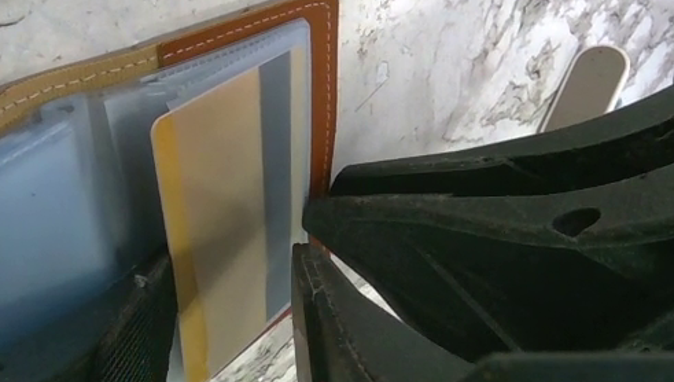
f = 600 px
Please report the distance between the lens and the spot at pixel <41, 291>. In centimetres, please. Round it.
approximately 11 centimetres
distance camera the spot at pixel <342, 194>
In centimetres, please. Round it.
approximately 19 centimetres
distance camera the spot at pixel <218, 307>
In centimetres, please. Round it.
approximately 16 centimetres
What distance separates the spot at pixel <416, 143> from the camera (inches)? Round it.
approximately 9 inches
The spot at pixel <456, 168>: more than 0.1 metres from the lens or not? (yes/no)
yes
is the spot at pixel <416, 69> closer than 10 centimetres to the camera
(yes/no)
no
